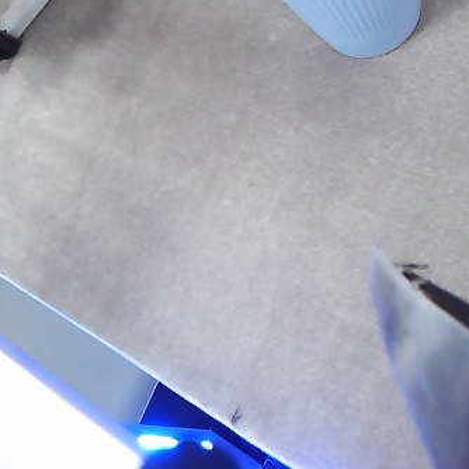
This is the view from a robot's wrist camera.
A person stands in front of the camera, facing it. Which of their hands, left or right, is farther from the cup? Right
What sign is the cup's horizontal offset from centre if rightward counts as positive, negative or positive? Positive
